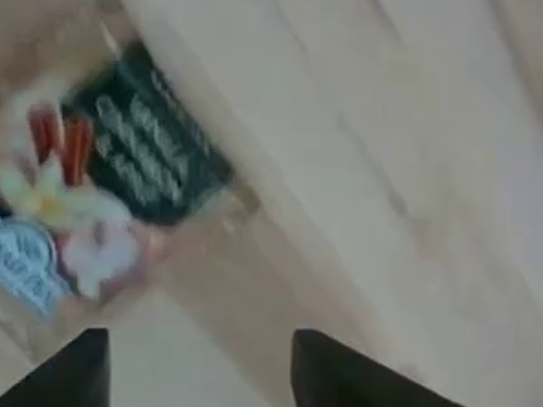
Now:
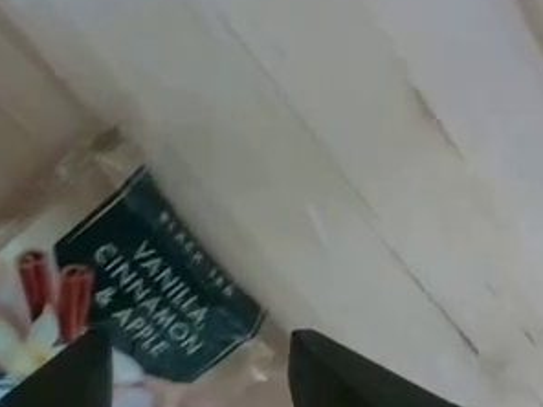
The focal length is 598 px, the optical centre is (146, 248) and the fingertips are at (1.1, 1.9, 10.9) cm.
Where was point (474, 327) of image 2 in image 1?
[404, 190]
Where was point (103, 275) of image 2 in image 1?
[101, 125]
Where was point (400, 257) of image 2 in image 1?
[348, 128]
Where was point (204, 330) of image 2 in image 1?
[184, 177]
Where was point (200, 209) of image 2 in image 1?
[183, 73]
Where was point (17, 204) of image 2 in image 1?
[26, 60]
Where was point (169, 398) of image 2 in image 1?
[152, 245]
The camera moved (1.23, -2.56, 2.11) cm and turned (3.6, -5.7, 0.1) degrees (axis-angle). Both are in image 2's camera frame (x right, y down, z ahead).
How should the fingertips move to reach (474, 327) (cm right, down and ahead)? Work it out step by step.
Same point in image 1: (404, 190)
Lens distortion: small
With the camera's turn undone = (404, 190) rotated by (-3.6, 5.7, -0.1) degrees = (477, 225)
Shift in y = 225 - 327 = -102 px
Pixels from centre = 225 - 248 = -23 px
Depth = (focal length × move down - pixels from centre × move ahead) / shift = (598 × (-2.56) - (-23) × 2.11) / (-102) = (-1530.88 - (-48.53)) / (-102) = -1482.35 / (-102) = 14.5 cm
Right of the camera = (x - centre x) × depth / focal length = (474 - 146) × 14.5 / 598 = 8.0 cm
Down from the camera = (y - centre y) × depth / focal length = (327 - 248) × 14.5 / 598 = 1.9 cm
Offset = (right, down, depth) - fingertips = (8.0, 1.9, 14.5) - (1.1, 1.9, 10.9) = (6.9, 0.0, 3.6) cm
Between the fingers? no
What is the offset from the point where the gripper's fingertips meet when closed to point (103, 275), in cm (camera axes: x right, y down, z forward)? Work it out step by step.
Same point in image 1: (101, 125)
Lens distortion: small
With the camera's turn undone = (101, 125) rotated by (-3.6, 5.7, -0.1) degrees = (161, 164)
Shift in y = 164 - 275 = -111 px
Pixels from centre = 164 - 248 = -84 px
Depth = (focal length × move down - pixels from centre × move ahead) / shift = (598 × (-2.56) - (-84) × 2.11) / (-111) = (-1530.88 - (-177.24)) / (-111) = -1353.64 / (-111) = 12.2 cm
Right of the camera = (x - centre x) × depth / focal length = (103 - 146) × 12.2 / 598 = -0.9 cm
Down from the camera = (y - centre y) × depth / focal length = (275 - 248) × 12.2 / 598 = 0.6 cm
Offset = (right, down, depth) - fingertips = (-0.9, 0.6, 12.2) - (1.1, 1.9, 10.9) = (-2.0, -1.3, 1.3) cm
Between the fingers? no
